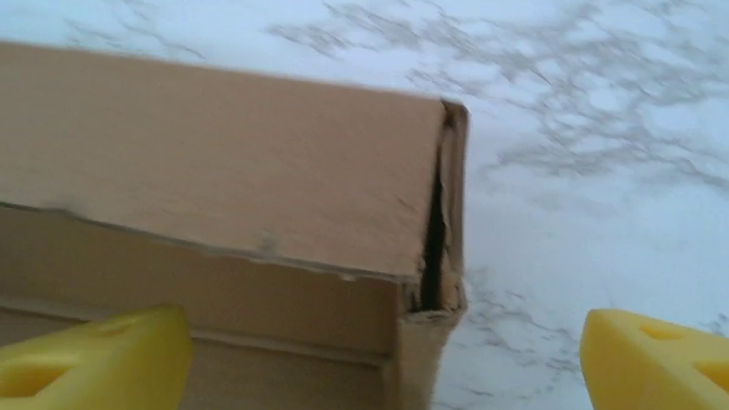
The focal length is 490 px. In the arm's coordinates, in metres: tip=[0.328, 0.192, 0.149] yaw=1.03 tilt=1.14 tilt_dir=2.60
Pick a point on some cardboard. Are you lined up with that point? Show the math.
Cardboard: at (288, 208)
Where the gripper would land, going straight down: (385, 331)
Gap right in the image ~ -0.017 m
Gap up in the image ~ 0.012 m
Image right, in the arm's axes = (cos(yaw), sin(yaw)) = (cos(1.03), sin(1.03)) = (0.515, 0.857)
Image up, in the arm's axes = (-sin(yaw), cos(yaw)) = (-0.857, 0.515)
Move = gap right * image right + gap up * image up = -0.017 * (0.515, 0.857) + 0.012 * (-0.857, 0.515) = (-0.019, -0.008) m
New position = tip + move = (0.328, 0.192) + (-0.019, -0.008) = (0.309, 0.184) m
Length of the move = sqrt((-0.019)**2 + (-0.008)**2) = 0.021 m
Lined up (within 0.02 m)? 0.021 >= 0.02, so no
